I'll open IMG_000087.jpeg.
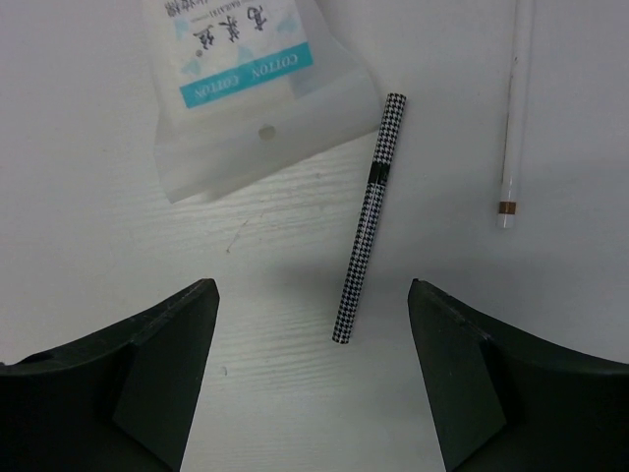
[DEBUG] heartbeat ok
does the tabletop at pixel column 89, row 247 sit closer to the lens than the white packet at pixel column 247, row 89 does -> No
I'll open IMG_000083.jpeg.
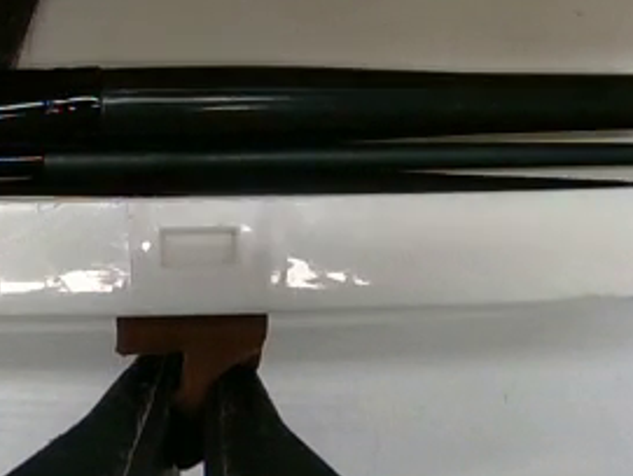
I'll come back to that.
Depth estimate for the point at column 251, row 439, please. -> Roughly 10.2 cm
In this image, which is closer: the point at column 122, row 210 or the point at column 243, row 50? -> The point at column 122, row 210
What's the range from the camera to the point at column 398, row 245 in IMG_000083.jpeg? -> Roughly 11.4 cm
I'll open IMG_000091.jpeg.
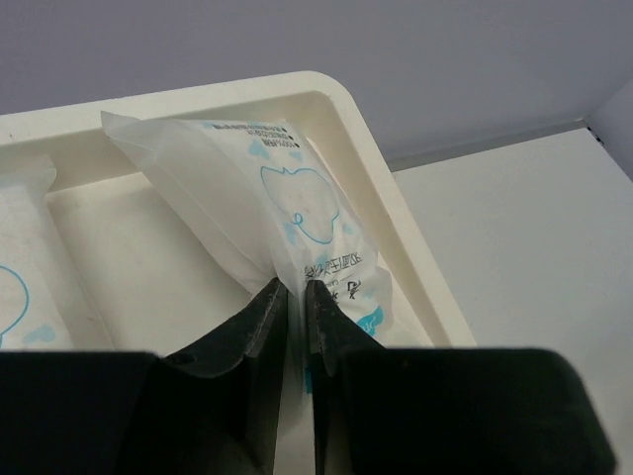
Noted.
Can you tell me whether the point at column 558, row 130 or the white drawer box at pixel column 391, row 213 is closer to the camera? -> The white drawer box at pixel column 391, row 213
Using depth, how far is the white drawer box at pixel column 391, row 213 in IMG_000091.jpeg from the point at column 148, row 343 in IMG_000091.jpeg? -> Roughly 13.4 cm
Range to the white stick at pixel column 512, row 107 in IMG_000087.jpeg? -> Roughly 18.7 cm
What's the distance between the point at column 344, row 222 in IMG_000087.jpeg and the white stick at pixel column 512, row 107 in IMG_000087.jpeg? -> Roughly 9.9 cm
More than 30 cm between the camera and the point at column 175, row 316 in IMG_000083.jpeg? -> No
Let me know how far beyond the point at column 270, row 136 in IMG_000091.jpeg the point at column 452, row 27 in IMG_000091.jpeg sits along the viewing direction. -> Roughly 23.3 cm
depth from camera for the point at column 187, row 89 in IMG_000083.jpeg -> Roughly 18.5 cm
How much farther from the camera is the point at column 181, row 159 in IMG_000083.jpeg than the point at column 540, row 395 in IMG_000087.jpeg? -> 12.1 cm
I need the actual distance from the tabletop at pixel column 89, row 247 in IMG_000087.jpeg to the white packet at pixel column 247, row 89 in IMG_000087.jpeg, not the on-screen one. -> Roughly 13.1 cm
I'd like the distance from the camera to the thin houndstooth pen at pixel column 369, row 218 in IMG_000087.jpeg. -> Roughly 19.6 cm
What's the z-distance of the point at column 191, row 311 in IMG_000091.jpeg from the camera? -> Roughly 17.9 cm
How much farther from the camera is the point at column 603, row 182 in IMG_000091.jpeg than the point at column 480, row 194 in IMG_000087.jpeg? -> 51.2 cm
